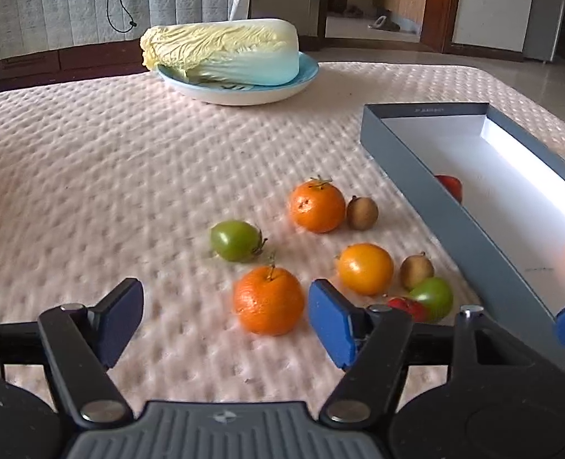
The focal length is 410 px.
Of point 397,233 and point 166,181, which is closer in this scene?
point 397,233

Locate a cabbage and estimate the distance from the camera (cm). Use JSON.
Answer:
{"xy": [222, 51], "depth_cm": 44.4}

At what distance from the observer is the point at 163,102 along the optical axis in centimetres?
44.9

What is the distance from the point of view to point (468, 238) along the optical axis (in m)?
0.26

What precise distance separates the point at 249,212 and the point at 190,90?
19.1cm

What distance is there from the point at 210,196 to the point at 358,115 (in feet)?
0.75

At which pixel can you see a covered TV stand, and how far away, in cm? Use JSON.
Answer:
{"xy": [116, 9], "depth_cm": 142.7}

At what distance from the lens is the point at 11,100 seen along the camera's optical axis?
0.44 meters

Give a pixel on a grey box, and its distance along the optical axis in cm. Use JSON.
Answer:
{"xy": [405, 154], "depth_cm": 32.4}

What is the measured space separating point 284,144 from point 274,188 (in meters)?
0.08

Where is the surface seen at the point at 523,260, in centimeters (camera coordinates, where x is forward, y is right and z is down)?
(28.3, 18.8, 2.8)

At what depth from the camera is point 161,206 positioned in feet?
1.01

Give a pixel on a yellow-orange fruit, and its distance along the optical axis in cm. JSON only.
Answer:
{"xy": [365, 268], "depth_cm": 24.5}

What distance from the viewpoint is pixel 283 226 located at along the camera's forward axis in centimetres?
30.2

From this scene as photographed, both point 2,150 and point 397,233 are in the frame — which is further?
point 2,150

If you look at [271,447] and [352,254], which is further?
[352,254]

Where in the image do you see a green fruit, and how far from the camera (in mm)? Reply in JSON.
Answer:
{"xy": [234, 240], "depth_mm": 257}

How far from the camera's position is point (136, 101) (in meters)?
0.45

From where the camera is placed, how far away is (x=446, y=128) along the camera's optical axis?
0.42 m

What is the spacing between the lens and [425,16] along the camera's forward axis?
253.1 cm

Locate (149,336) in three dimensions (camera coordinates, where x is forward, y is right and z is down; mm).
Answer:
(217, -72, 61)

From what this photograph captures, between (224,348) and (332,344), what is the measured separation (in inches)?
4.48
